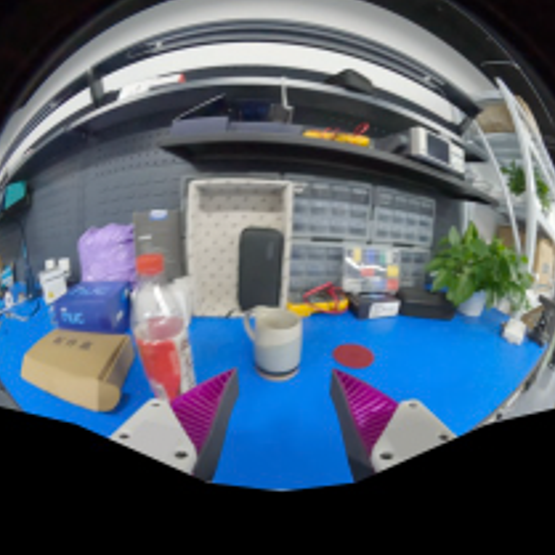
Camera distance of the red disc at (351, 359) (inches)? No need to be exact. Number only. 17
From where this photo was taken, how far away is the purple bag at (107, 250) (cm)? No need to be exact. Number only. 52
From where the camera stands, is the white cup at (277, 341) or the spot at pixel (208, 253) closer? white cup at (277, 341)
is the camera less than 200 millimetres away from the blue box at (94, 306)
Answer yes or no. no
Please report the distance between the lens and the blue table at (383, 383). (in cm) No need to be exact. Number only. 36
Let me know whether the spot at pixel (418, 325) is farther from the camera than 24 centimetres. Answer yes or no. yes
